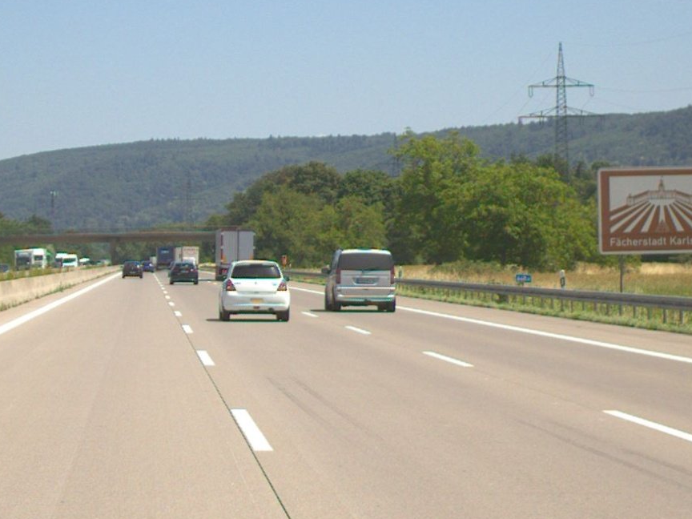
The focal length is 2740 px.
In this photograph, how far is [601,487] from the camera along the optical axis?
18.6 m

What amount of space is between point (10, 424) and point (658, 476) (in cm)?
771

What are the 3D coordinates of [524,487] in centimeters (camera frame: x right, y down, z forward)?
(121, 153, 1866)

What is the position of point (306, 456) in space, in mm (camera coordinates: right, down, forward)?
(-308, 1503, 21132)

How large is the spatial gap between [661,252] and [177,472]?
58382 mm

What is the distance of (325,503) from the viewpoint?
17.2 m

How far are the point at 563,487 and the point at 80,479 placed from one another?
3.34 m

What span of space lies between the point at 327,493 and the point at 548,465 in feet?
10.1

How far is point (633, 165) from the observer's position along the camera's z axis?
77.1 meters

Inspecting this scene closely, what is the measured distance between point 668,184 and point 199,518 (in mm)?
62153

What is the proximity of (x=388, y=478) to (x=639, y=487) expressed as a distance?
1753 mm

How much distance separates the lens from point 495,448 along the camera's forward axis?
2238cm

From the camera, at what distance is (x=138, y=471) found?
19.8 meters

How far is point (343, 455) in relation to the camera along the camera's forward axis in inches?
833

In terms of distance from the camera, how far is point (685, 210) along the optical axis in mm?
77418

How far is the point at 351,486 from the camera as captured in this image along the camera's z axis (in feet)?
60.5

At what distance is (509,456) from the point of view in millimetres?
21701

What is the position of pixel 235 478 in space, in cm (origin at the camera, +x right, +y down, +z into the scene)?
(-78, 152, 1917)
